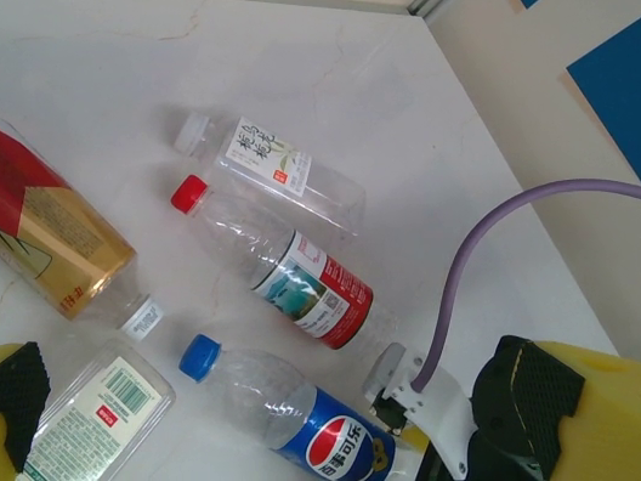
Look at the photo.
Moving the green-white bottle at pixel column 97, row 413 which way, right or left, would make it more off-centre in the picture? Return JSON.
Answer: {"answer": "left"}
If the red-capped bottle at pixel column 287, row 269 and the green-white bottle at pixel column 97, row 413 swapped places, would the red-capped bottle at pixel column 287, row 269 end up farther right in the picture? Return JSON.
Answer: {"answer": "no"}
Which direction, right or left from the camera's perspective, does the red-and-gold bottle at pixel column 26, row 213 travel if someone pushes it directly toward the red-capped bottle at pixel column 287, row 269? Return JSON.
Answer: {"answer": "right"}
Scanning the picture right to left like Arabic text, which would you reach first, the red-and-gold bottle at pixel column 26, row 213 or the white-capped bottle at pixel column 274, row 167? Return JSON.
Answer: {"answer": "the white-capped bottle"}
